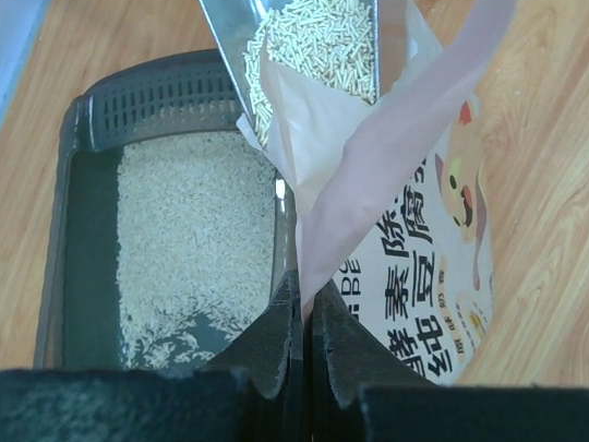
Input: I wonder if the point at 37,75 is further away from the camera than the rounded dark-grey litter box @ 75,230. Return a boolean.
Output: true
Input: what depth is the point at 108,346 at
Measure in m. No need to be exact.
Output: 0.49 m
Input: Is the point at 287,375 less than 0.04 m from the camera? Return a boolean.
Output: false
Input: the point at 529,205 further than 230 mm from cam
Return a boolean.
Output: true
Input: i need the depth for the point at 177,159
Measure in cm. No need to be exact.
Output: 49 cm
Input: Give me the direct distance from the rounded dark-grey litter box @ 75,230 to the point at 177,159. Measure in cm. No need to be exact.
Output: 12 cm
